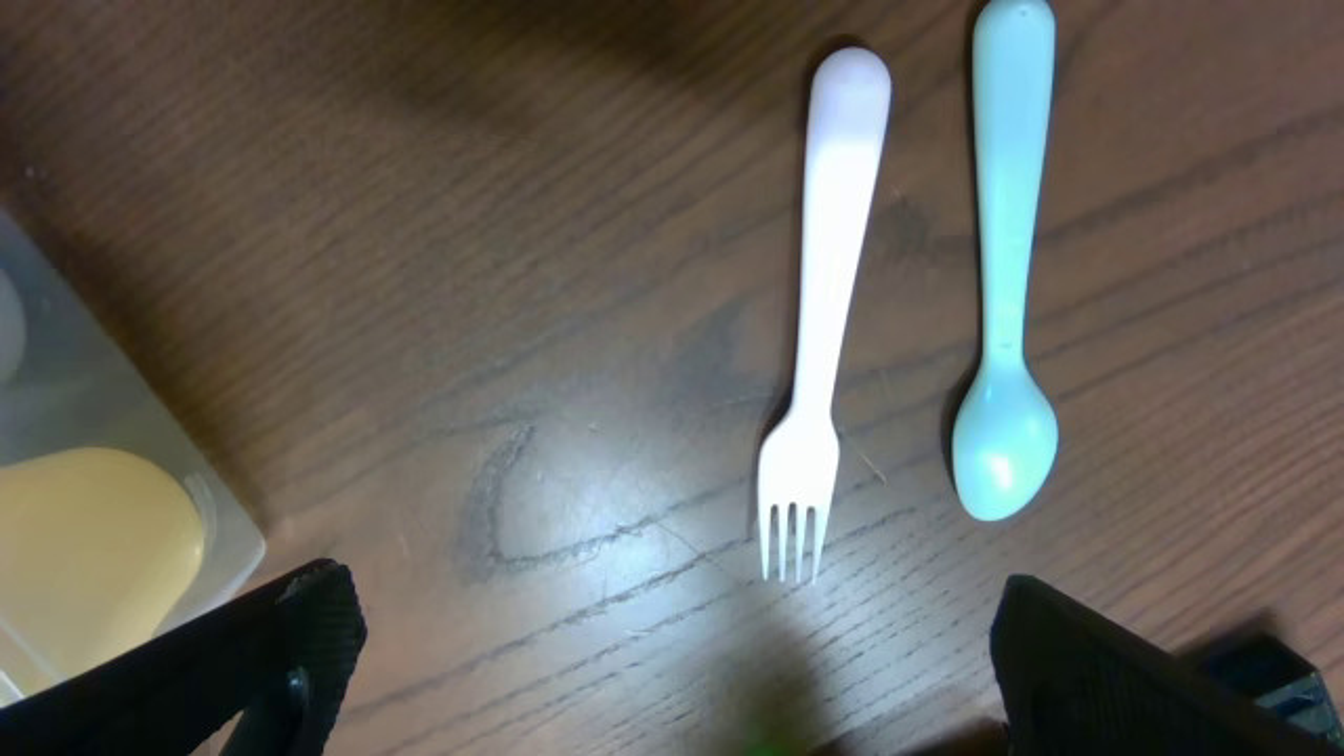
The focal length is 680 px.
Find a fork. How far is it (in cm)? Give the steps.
Location: (851, 82)
Edge pixels: (781, 581), (857, 48)
Apparent size = √((857 − 781)² + (581 − 48)²) = 538 px
True size ≈ 16.0 cm
Depth = focal length × true size / apparent size = 680 × 16.0 / 538 = 20.2 cm
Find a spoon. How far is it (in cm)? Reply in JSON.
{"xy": [1004, 431], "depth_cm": 21.1}
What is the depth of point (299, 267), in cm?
20.3
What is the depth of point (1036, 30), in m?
0.181
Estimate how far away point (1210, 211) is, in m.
0.203
